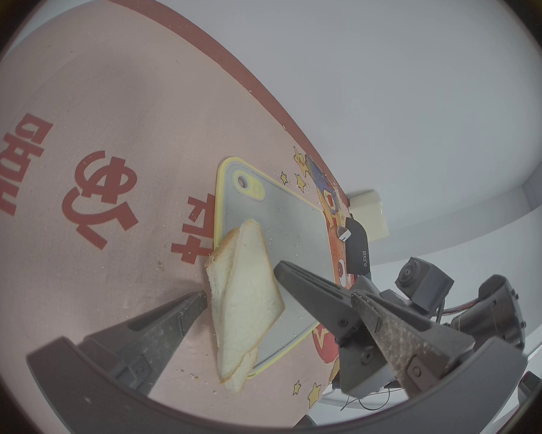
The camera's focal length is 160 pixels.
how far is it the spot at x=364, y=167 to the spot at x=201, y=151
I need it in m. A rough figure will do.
0.63 metres

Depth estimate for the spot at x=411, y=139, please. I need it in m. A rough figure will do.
0.40 metres

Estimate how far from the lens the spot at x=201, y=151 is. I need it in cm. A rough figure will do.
13 centimetres

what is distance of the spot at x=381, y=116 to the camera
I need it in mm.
347 millimetres

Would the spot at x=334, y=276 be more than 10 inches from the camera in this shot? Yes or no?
yes

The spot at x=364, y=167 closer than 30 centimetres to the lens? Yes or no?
no

